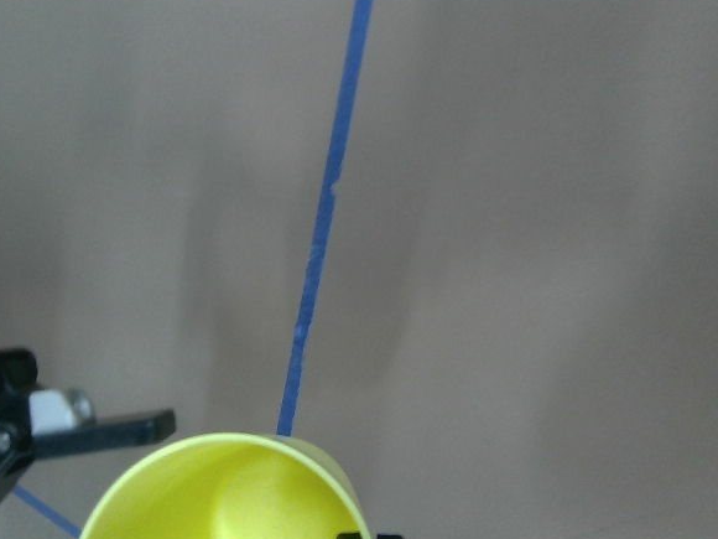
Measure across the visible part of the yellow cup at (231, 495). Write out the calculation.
Physical size ≈ 6.7 cm
Edges: (104, 495), (354, 495)
Size in pixels = 354 − 104 = 250 px
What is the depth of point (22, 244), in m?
0.45
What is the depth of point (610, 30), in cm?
23.4
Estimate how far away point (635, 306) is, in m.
0.24
